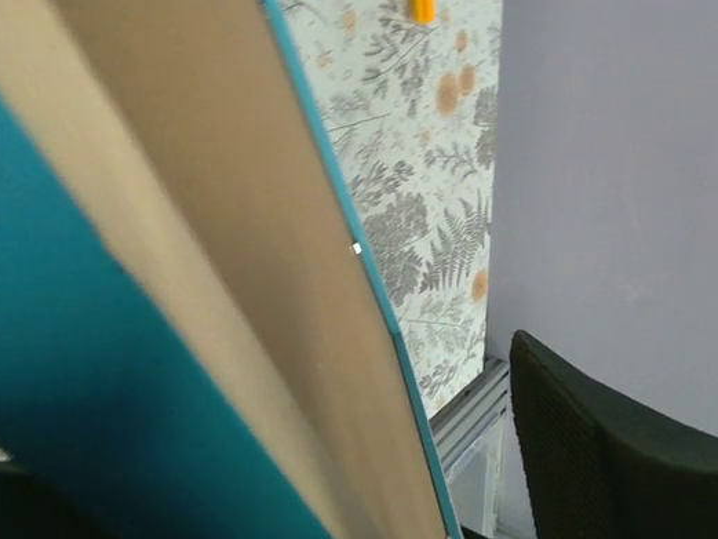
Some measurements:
i need the depth for the spot at x=644, y=168
0.626m

How far is the spot at x=674, y=280 from me, looking through this camera?
0.644m

Determine the distance from the spot at x=674, y=280 to the spot at x=500, y=225.
0.217m

Please tell me whether the spot at x=590, y=439 or the spot at x=500, y=225 is farther from the camera.
the spot at x=500, y=225

